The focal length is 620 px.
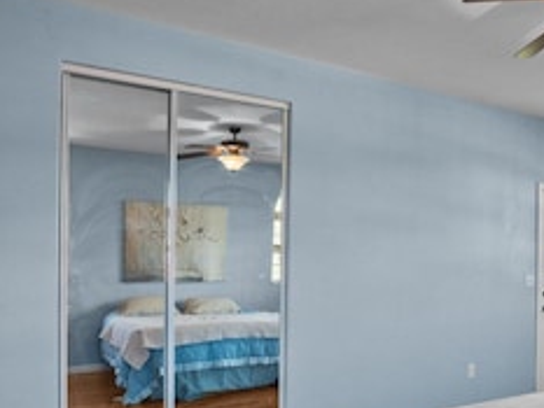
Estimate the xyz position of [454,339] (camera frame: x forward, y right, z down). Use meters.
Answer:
(4.94, 1.52, 1.14)

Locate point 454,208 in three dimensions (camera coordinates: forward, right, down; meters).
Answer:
(5.03, 1.53, 0.04)

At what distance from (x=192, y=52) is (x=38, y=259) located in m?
1.50

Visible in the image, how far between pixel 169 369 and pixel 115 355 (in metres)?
0.31

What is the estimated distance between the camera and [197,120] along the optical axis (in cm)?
425

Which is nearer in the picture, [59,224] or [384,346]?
[59,224]

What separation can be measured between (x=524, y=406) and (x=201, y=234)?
247cm

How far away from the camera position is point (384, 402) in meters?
4.56

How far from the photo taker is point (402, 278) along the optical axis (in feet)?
15.6

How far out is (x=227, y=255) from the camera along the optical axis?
424 centimetres

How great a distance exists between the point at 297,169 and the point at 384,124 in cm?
84

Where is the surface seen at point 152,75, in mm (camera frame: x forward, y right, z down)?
(4074, -629, -737)

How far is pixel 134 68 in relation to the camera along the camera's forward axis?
4031 millimetres

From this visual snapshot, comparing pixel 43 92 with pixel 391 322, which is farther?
pixel 391 322

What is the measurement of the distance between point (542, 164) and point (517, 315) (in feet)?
4.88

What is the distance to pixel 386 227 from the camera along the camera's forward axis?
4.70 m

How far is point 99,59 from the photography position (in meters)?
3.96

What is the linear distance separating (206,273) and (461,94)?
252 centimetres

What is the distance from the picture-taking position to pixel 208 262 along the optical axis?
13.8ft

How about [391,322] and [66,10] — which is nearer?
[66,10]

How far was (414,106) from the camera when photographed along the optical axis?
4.92m
